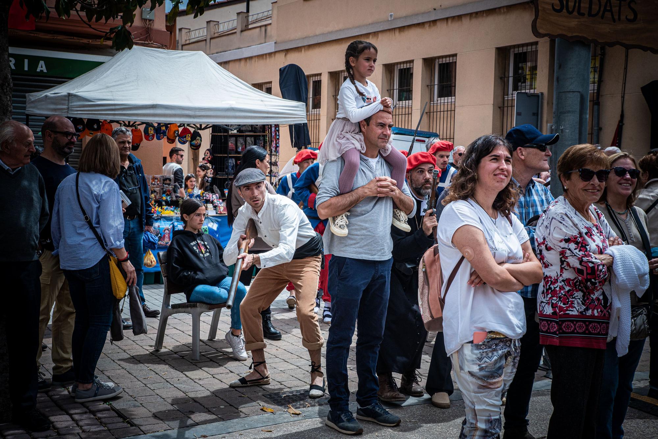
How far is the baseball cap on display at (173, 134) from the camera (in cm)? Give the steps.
Opposite edges: (172, 123), (172, 143)
Real size: about 35.7 cm
Size in pixels = 143 - 123 = 20 px
Focal length: about 620 px
Distance = focal length * real size / size in pixels = 620 * 35.7 / 20 = 1106.7 cm
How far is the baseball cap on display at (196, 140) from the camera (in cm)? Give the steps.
Opposite edges: (198, 131), (193, 149)
Real size: about 35.6 cm
Size in pixels = sqrt((198 - 193)^2 + (149 - 131)^2) = 19 px
Distance = focal length * real size / size in pixels = 620 * 35.6 / 19 = 1161.7 cm
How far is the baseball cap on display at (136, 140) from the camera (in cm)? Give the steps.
Opposite edges: (137, 127), (137, 150)
Real size: about 39.1 cm
Size in pixels = 150 - 127 = 23 px
Distance = focal length * real size / size in pixels = 620 * 39.1 / 23 = 1054.0 cm
